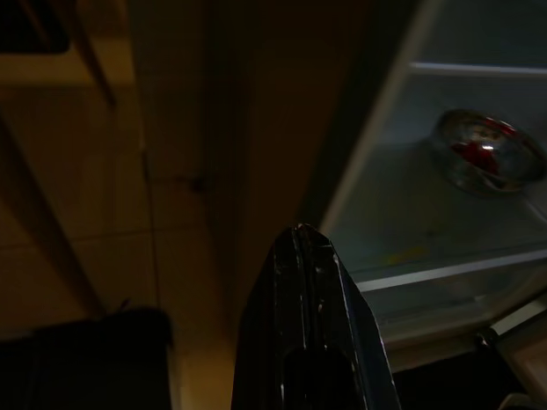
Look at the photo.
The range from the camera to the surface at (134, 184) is 0.89 m.
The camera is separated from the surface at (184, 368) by 0.63 m.
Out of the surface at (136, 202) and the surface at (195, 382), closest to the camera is the surface at (195, 382).
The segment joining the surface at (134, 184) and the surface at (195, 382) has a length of 0.50 m.
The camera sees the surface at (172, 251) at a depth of 0.80 m.
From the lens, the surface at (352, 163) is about 0.25 m away.
